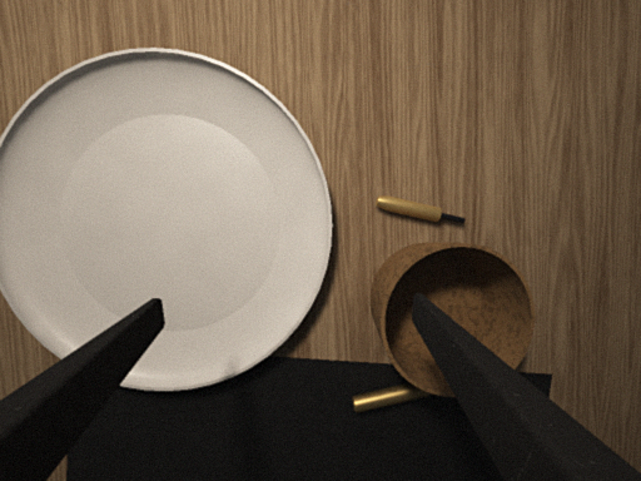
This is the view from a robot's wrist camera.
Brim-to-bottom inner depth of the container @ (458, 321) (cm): 4.3
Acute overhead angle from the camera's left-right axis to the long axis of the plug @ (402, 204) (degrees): 13
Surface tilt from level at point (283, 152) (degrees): 17
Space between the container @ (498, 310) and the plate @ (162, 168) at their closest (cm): 3.3
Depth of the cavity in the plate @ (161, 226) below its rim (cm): 1.4
